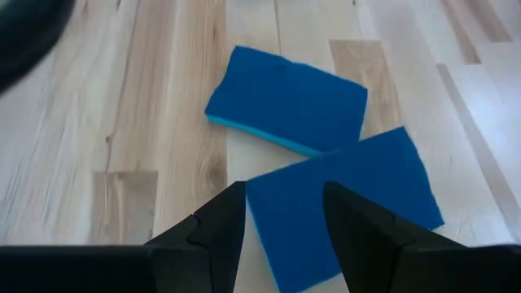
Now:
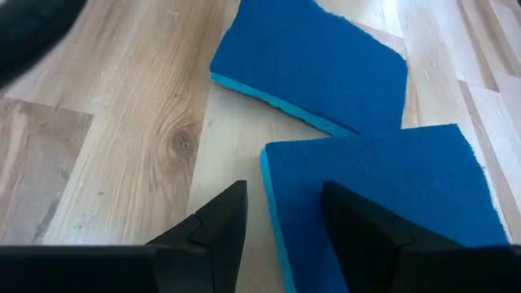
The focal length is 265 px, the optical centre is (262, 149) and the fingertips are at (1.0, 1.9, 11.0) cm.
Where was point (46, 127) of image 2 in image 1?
[134, 185]
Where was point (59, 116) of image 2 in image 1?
[139, 177]
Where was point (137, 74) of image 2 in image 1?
[177, 134]
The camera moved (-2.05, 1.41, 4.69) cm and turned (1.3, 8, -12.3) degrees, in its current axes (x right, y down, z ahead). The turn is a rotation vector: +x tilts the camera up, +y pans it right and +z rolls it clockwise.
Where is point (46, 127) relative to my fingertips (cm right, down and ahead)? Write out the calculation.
Same point in image 1: (134, 185)
Lens distortion: small
Without the rotation = (134, 185) rotated by (-1.3, -8, 12.3) degrees = (79, 160)
Parallax in x = 79 - 46 = 33 px
Pixels from centre = 79 - 262 = -183 px
Depth = (focal length * move right - pixels from centre * move ahead) / parallax = (265 * (-2.05) - (-183) * 4.69) / 33 = (-543.25 - (-858.27)) / 33 = 315.02 / 33 = 9.5 cm
Right of the camera = (x - centre x) * depth / focal length = (46 - 262) * 9.5 / 265 = -7.7 cm
Down from the camera = (y - centre y) * depth / focal length = (127 - 149) * 9.5 / 265 = -0.8 cm
Offset = (right, down, depth) - fingertips = (-7.7, -0.8, 9.5) - (1.0, 1.9, 11.0) = (-8.7, -2.7, -1.5) cm
Between the fingers? no
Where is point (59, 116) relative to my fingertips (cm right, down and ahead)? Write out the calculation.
Same point in image 1: (139, 177)
Lens distortion: small
Without the rotation = (139, 177) rotated by (-1.3, -8, 12.3) degrees = (86, 152)
Parallax in y = 152 - 116 = 36 px
Pixels from centre = 152 - 149 = 3 px
Depth = (focal length * move down - pixels from centre * move ahead) / parallax = (265 * 1.41 - 3 * 4.69) / 36 = (373.65 - 14.07) / 36 = 359.58 / 36 = 10.0 cm
Right of the camera = (x - centre x) * depth / focal length = (59 - 262) * 10.0 / 265 = -7.7 cm
Down from the camera = (y - centre y) * depth / focal length = (116 - 149) * 10.0 / 265 = -1.2 cm
Offset = (right, down, depth) - fingertips = (-7.7, -1.2, 10.0) - (1.0, 1.9, 11.0) = (-8.7, -3.1, -1.0) cm
Between the fingers? no
